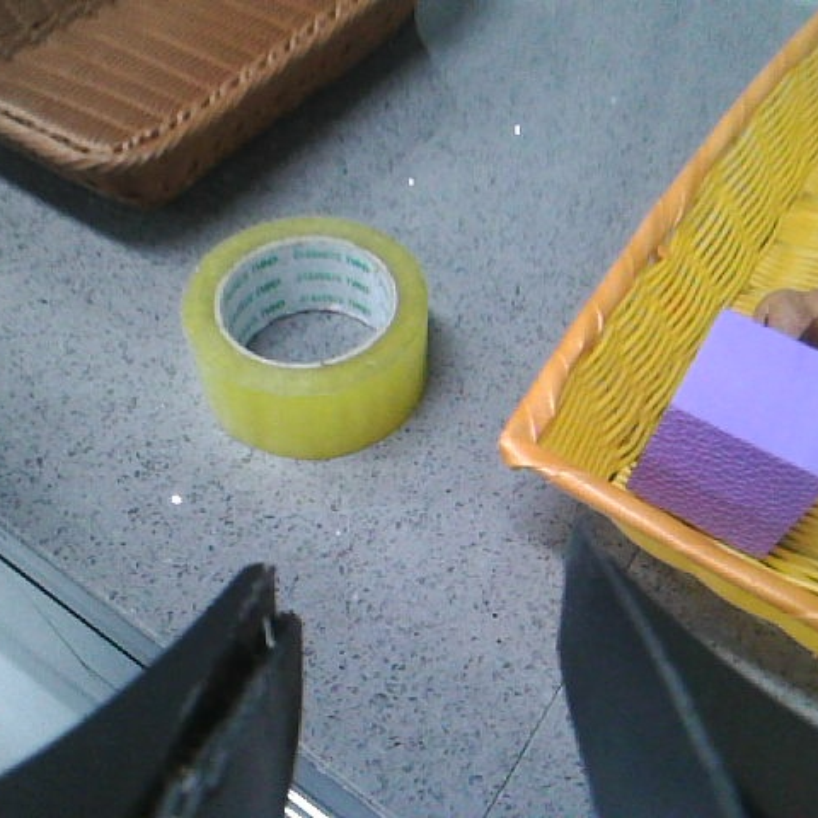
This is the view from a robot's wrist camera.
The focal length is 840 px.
- Which way, left or right, should you tell someone standing in front of the camera and facing it to turn so the purple sponge block @ (745, 447) is straight ahead?
- left
- Counting sideways only, which of the yellow tape roll @ (283, 268) or the purple sponge block @ (745, 447) sits farther from the right side of the frame?
- the yellow tape roll
